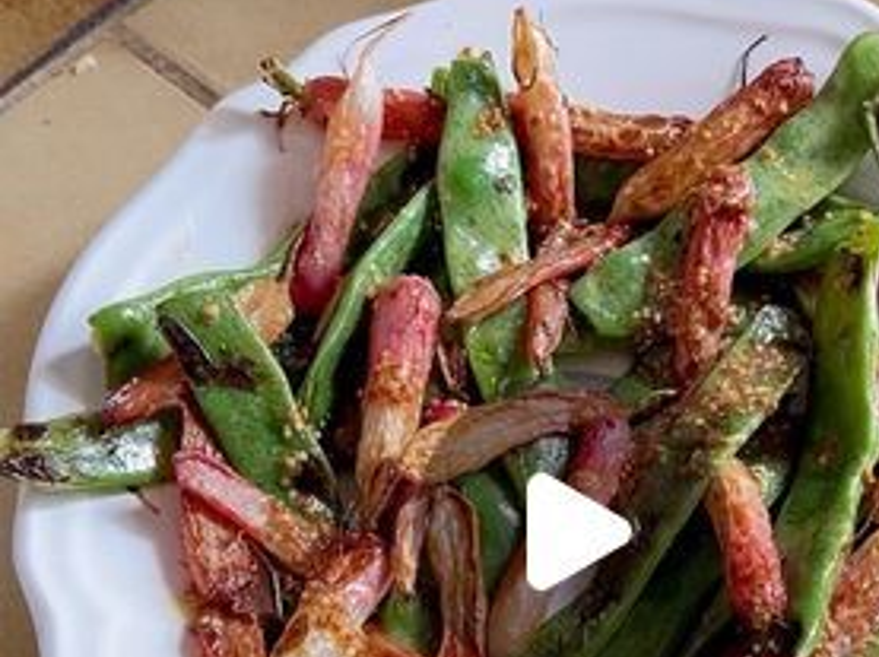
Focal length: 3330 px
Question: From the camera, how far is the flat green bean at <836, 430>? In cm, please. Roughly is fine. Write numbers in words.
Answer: Seventy-nine centimetres

